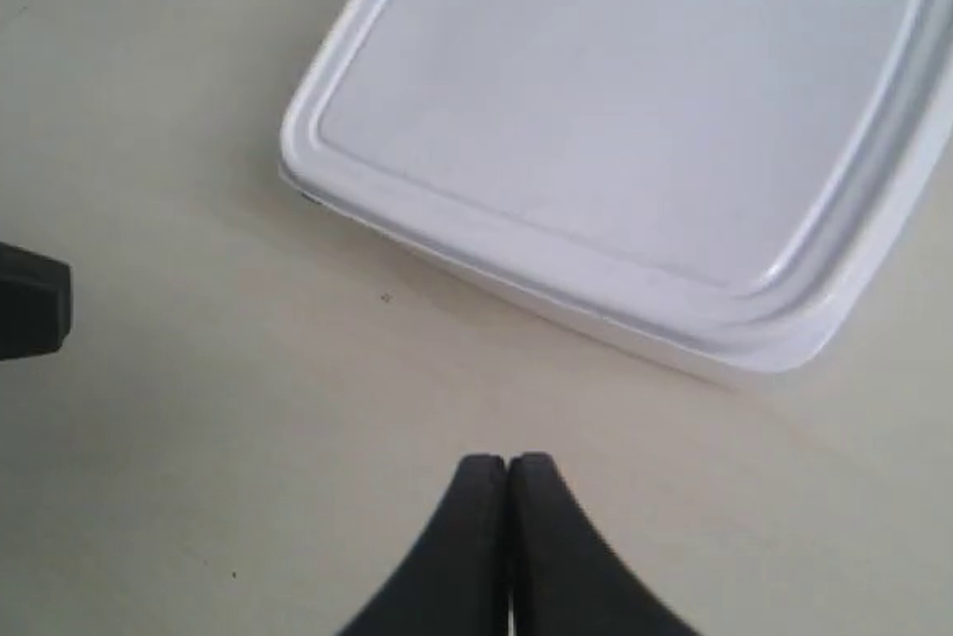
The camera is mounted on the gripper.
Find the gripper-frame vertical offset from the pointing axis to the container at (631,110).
1.3 inches up.
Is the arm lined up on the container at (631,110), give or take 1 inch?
No.
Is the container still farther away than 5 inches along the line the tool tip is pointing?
Yes.
